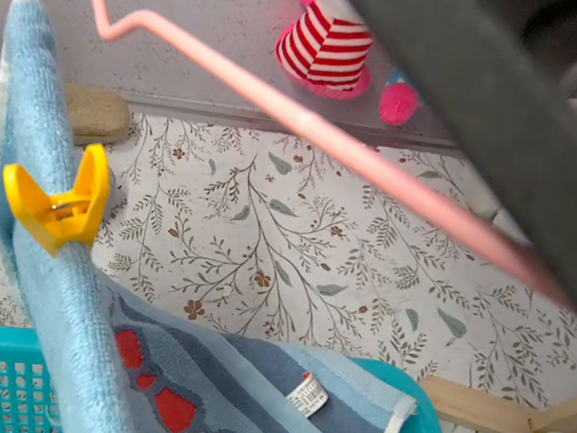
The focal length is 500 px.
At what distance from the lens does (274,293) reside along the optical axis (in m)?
0.483

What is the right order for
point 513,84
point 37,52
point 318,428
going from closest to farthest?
point 513,84, point 37,52, point 318,428

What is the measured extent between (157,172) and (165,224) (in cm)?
6.4

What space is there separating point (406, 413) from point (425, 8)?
305 mm

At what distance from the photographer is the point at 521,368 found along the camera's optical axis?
1.731 feet

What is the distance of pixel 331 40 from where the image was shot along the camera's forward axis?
55.9cm

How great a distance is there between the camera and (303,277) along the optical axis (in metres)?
0.504

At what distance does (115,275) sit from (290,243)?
0.594 ft

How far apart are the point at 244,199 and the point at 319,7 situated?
194 millimetres

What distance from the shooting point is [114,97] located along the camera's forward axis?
518 millimetres

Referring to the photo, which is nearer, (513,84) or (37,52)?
(513,84)

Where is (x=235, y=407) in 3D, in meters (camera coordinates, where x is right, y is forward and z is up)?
(-0.037, 0.338, -0.121)

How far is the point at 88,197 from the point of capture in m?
0.127

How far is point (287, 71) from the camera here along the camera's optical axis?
1.936ft

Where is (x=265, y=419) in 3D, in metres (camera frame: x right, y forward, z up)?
(-0.017, 0.340, -0.128)

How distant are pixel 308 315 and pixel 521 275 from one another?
414 mm

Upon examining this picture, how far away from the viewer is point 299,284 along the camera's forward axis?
1.632ft

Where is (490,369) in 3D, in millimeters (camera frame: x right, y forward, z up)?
(173, 515, -133)

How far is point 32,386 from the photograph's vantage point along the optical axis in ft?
0.913

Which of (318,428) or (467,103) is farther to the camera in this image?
(318,428)

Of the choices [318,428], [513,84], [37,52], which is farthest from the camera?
[318,428]
